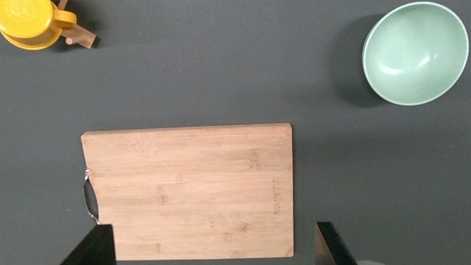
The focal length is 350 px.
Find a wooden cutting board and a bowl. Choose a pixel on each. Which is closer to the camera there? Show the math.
Wooden cutting board: pixel (184, 193), depth ≈ 56.3 cm
Bowl: pixel (417, 47), depth ≈ 48.4 cm
Comparison: 48.4 < 56.3
Answer: bowl
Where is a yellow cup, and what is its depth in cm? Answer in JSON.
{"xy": [31, 22], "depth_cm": 40.6}
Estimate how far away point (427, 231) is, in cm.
57.9
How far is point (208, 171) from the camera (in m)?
0.55
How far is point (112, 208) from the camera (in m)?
0.58
